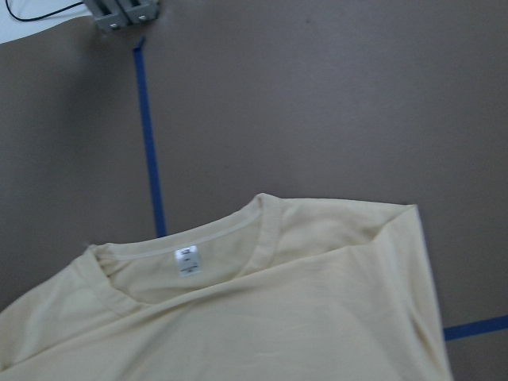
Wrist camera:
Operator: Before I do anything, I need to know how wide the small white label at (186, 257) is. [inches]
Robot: My estimate is 0.8 inches.
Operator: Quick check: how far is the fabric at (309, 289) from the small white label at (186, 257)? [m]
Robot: They're about 0.118 meters apart.
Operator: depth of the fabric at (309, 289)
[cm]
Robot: 32.6 centimeters.
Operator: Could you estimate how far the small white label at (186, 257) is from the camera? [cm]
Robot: Roughly 34.6 centimeters from the viewpoint.
